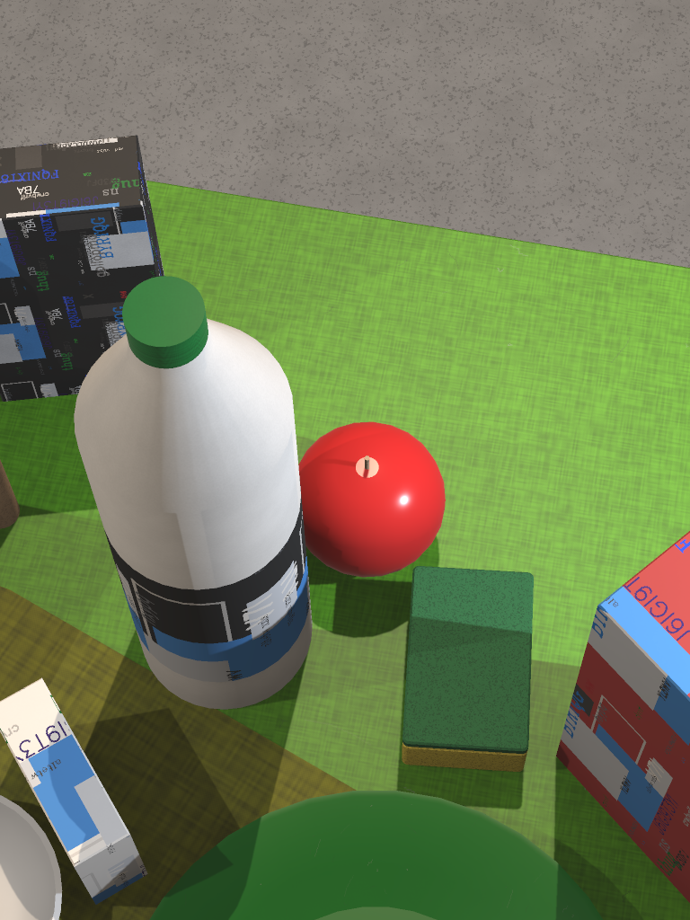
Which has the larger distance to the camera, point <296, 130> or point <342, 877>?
point <296, 130>
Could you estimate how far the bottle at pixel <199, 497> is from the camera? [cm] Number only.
72.1
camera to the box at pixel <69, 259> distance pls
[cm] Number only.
89.7
